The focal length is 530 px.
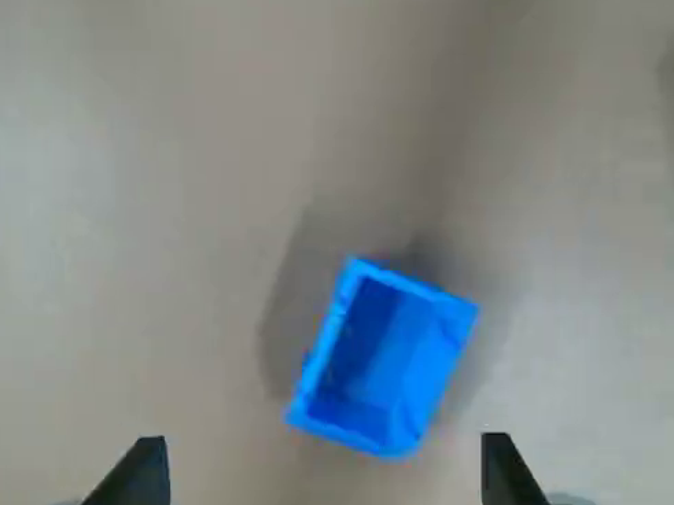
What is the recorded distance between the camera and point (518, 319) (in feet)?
1.673

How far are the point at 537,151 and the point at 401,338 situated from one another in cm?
21.7

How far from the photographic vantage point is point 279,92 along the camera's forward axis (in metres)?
0.480

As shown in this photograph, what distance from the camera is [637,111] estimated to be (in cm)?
47.2

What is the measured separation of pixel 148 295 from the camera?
20.32 inches

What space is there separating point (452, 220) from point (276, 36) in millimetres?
230

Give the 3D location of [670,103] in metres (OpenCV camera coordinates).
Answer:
(0.305, -0.136, 0.470)

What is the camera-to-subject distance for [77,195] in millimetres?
502

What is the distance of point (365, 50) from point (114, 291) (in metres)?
0.326

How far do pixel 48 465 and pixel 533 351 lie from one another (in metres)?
0.503

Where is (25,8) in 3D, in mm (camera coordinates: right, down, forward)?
(-274, -215, 475)

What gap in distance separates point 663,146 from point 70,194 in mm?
552

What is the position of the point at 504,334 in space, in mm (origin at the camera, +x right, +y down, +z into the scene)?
(164, 80, 513)

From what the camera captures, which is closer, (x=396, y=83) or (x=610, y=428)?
(x=396, y=83)

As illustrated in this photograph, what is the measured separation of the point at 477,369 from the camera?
52.0 centimetres

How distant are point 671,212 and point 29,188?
603 millimetres

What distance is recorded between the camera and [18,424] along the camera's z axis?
543 millimetres

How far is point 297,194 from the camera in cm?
49.5

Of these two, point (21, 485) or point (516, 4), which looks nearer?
point (516, 4)

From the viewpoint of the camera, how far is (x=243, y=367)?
0.526 m
